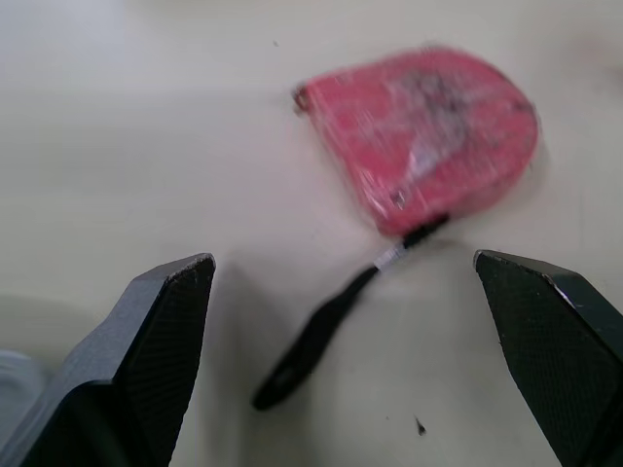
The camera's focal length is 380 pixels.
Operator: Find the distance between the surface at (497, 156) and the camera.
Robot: 3.9 inches from the camera.
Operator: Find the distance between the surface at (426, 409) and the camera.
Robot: 3.4 inches from the camera.
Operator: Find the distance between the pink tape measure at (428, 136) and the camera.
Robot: 4.1 inches from the camera.
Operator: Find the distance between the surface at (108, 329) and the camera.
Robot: 2.5 inches from the camera.
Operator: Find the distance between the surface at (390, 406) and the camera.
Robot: 3.4 inches from the camera.
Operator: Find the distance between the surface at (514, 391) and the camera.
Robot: 3.3 inches from the camera.
